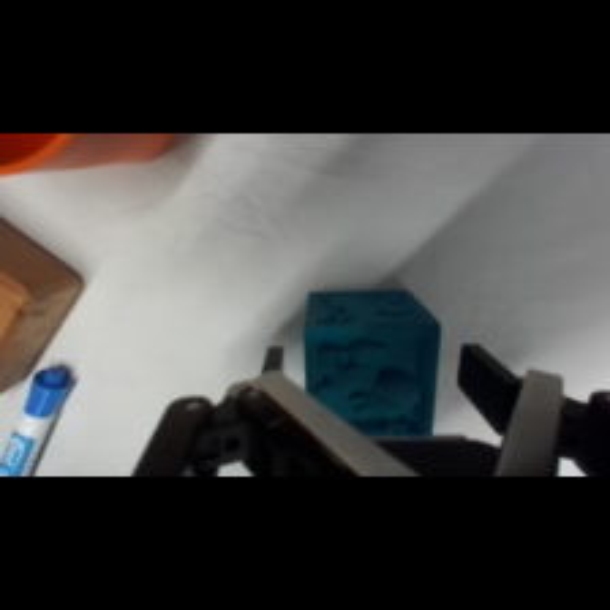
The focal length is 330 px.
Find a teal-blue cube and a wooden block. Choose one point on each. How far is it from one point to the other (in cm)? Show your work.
Teal-blue cube: at (371, 358), depth ≈ 13.6 cm
Wooden block: at (39, 290), depth ≈ 15.5 cm
Gap across the image ≈ 15.6 cm
Depth gap = 15.5 - 13.6 = 1.9 cm
Total distance = √(gap across the image² + depth gap²) = √(15.6² + 1.9²) = 15.7 cm
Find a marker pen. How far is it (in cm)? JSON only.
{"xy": [53, 388], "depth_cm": 18.8}
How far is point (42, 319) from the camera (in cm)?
16.8
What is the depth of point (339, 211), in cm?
16.6
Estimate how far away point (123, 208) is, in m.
0.170
